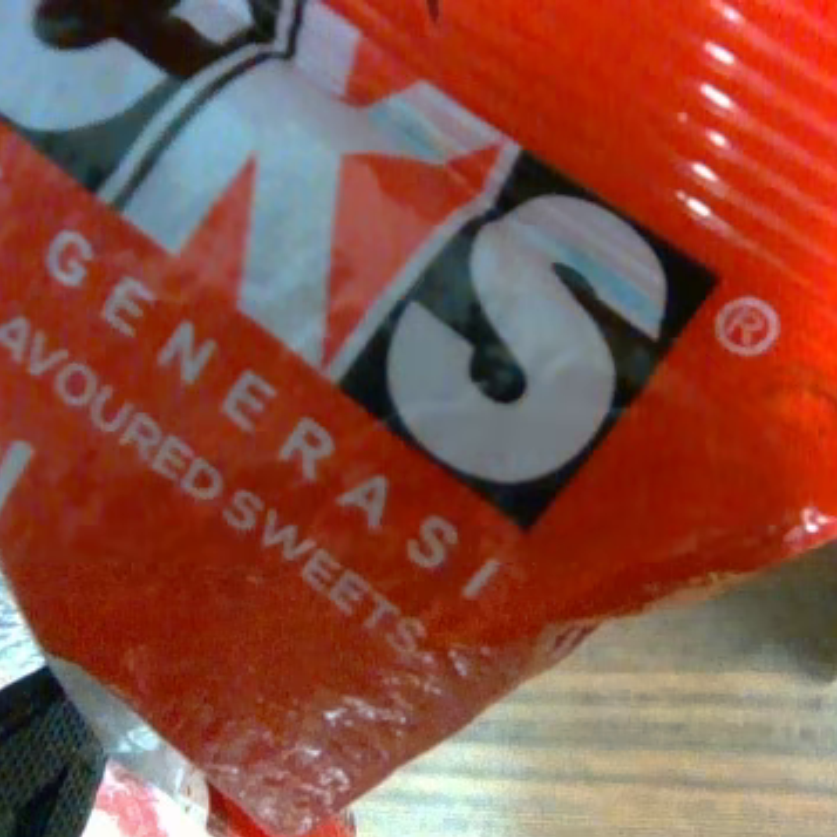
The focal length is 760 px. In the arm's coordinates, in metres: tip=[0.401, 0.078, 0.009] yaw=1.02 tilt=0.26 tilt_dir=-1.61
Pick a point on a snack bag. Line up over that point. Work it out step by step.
Snack bag: pixel (270, 200)
Going straight down, the gripper lands at: (502, 593)
Gap right in the image ≈ -0.023 m
Gap up in the image ≈ 0.058 m
Image right, in the arm's axes = (cos(yaw), sin(yaw)) = (cos(1.02), sin(1.02)) = (0.523, 0.852)
Image up, in the arm's axes = (-sin(yaw), cos(yaw)) = (-0.852, 0.523)
Move = gap right · image right + gap up · image up = -0.023 · (0.523, 0.852) + 0.058 · (-0.852, 0.523) = (-0.061, 0.011) m
New position = tip + move = (0.401, 0.078) + (-0.061, 0.011) = (0.340, 0.089) m
Distance to move = √((-0.061)² + 0.011²) = 0.062 m
Already lined up (within 0.02 m)? 0.062 ≥ 0.02, so no
